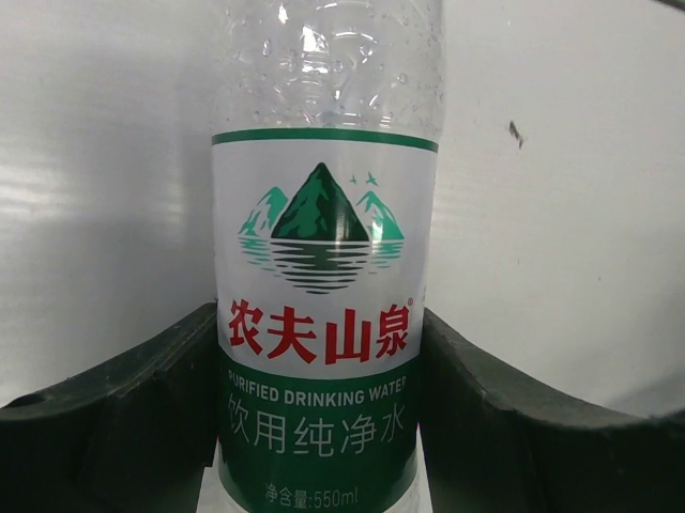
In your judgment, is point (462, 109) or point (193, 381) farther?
point (462, 109)

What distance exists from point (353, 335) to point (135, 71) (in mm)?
100

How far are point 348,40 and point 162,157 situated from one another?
0.072 meters

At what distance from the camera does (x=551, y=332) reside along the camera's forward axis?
0.227 metres

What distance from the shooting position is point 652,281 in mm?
255

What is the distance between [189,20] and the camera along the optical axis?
0.137 m

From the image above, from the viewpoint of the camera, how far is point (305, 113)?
9.7cm

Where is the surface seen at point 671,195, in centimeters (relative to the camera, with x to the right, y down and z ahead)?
(17.6, -3.3, 25.0)

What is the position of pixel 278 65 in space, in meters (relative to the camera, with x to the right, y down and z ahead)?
(-0.014, -0.041, 0.099)

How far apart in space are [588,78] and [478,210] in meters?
0.083

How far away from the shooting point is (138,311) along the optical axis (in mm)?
144

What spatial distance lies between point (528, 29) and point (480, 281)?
0.106 meters

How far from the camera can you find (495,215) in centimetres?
19.9

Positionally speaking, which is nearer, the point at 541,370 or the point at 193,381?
the point at 193,381

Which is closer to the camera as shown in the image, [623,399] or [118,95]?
[118,95]

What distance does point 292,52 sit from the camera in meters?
0.098

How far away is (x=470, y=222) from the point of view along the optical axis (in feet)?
0.638
